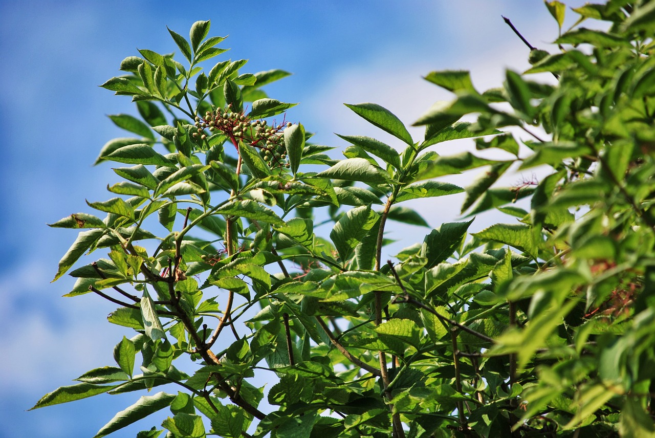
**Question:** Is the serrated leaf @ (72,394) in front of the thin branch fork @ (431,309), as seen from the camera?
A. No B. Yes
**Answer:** A

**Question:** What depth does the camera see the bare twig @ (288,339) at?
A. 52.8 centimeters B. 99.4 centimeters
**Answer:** B

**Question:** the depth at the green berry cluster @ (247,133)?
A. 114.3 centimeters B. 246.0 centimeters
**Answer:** A

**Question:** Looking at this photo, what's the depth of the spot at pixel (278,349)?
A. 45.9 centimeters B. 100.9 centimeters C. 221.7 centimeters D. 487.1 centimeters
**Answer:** B

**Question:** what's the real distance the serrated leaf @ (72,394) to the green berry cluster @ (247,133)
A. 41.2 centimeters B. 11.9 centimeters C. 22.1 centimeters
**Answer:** A

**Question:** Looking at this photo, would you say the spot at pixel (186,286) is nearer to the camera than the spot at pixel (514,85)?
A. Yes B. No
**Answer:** B

